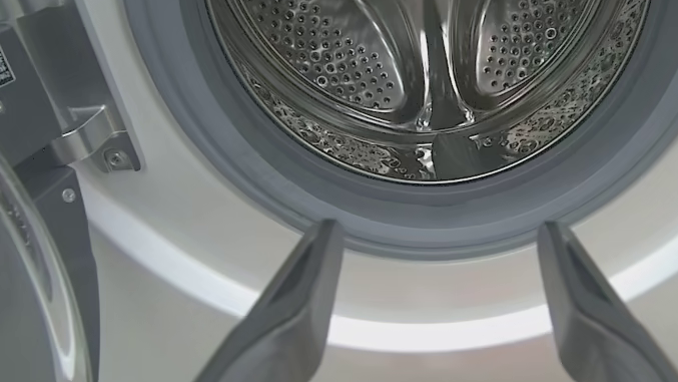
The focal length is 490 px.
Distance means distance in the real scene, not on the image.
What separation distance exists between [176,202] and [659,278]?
32.9cm

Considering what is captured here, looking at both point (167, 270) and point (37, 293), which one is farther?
point (167, 270)

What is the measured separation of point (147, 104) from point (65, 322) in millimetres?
163

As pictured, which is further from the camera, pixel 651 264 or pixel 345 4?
pixel 345 4

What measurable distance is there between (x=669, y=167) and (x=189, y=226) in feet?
1.029

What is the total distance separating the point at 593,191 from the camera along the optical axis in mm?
290

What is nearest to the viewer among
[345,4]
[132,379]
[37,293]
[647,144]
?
[37,293]

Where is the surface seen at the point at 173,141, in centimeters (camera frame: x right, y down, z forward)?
(-9.3, -2.8, 30.8)

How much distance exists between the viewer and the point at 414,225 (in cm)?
32.8

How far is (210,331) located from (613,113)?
1.016ft

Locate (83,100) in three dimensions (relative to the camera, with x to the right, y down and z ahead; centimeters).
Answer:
(-13.2, -4.7, 28.9)

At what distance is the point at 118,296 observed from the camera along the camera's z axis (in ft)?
1.156

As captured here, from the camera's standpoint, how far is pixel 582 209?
0.299m

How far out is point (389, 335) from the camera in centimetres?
36.4

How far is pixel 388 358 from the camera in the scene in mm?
366

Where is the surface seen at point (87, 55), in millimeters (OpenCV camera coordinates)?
(-125, -69, 278)

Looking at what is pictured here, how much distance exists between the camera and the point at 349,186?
0.343 metres

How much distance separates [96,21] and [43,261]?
6.53 inches

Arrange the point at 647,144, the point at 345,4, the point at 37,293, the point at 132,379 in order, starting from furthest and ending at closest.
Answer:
the point at 345,4
the point at 132,379
the point at 647,144
the point at 37,293

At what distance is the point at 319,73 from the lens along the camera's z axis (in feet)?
2.153

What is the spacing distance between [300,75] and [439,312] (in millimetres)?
406

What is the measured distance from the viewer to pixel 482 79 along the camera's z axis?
2.013 ft
